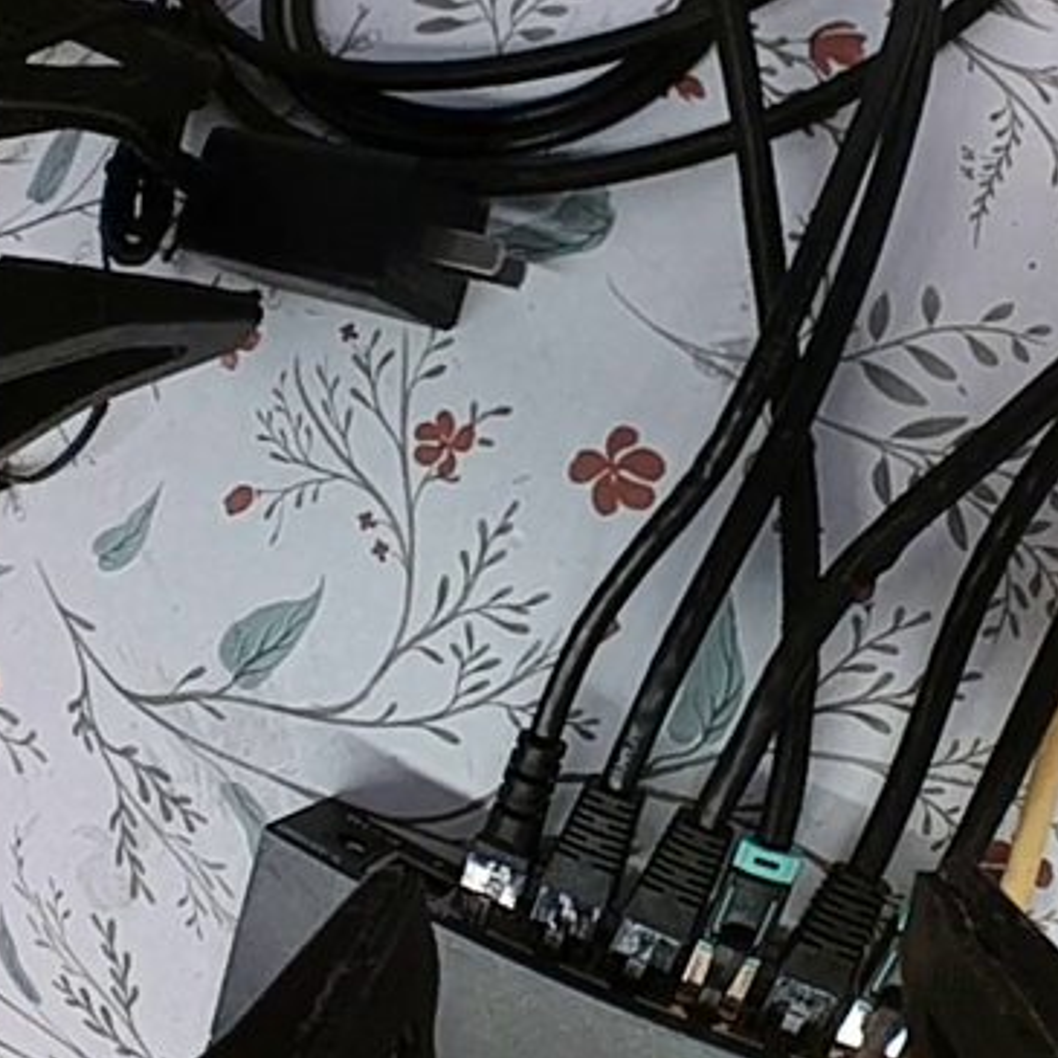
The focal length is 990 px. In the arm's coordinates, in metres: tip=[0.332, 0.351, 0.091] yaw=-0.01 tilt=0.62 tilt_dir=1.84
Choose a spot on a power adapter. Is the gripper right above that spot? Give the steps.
Power adapter: pixel (346, 224)
Spot straight below the gripper: (744, 779)
Offset right in the image ≈ -0.067 m
Offset up in the image ≈ 0.097 m
Image right, in the arm's axes = (cos(yaw), sin(yaw)) = (cos(-0.01), sin(-0.01)) = (1.000, -0.010)
Image up, in the arm's axes = (-sin(yaw), cos(yaw)) = (0.010, 1.000)
Move = offset right × image right + offset up × image up = -0.067 × (1.000, -0.010) + 0.097 × (0.010, 1.000) = (-0.066, 0.098) m
Goal = tip + move = (0.332, 0.351) + (-0.066, 0.098) = (0.266, 0.449) m
Distance to move = √((-0.066)² + 0.098²) = 0.118 m
Lined up (within 0.02 m)? 0.118 ≥ 0.02, so no
